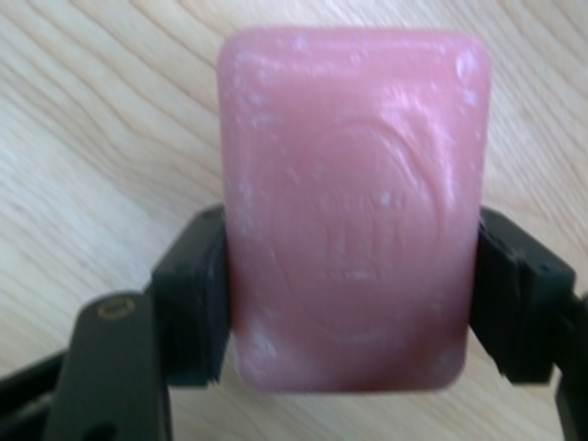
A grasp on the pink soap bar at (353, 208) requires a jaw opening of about 47 millimeters.
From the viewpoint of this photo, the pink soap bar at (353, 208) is 72 millimeters away.
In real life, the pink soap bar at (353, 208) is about 69 millimeters long.
